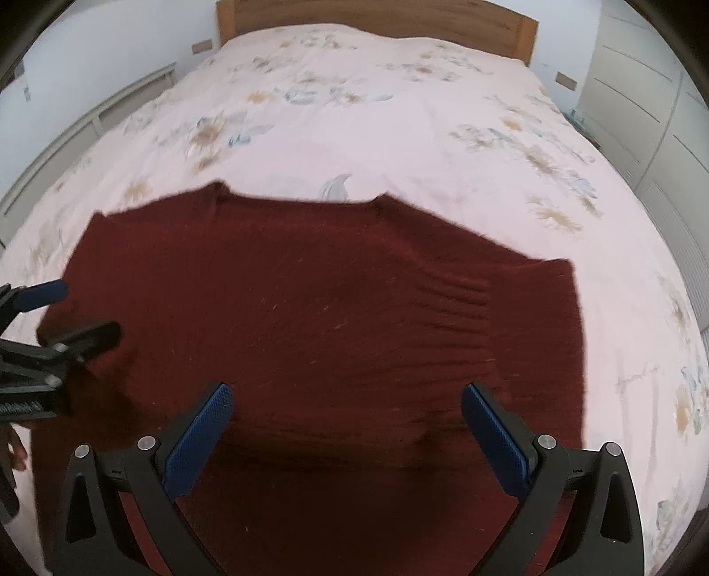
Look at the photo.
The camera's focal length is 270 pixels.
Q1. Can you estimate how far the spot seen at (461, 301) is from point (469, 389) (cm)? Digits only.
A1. 8.7

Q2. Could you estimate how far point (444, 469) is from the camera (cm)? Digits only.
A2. 12.7

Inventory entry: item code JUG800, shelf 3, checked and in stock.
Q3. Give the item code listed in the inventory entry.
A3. The item code is JUG800.

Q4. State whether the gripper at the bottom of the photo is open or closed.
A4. The gripper is open, with its two fingers spread apart.

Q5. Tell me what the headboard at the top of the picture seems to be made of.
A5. Brown wood

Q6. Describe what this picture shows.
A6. A dark red garment lies folded on a bed with a pale floral cover, with black gripper fingers with blue pads reaching over it and part of another gripper at the left.

